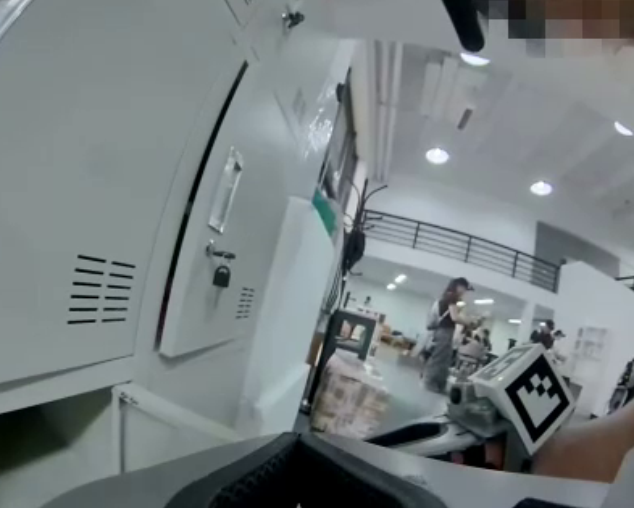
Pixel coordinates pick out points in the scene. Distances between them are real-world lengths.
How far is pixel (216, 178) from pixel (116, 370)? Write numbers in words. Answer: Twenty-five centimetres
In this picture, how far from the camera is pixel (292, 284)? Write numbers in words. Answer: Sixty-one centimetres
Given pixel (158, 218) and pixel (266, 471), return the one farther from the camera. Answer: Pixel (158, 218)
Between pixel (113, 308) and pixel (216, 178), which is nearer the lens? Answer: Pixel (113, 308)
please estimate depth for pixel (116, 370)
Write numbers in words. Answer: Nineteen centimetres
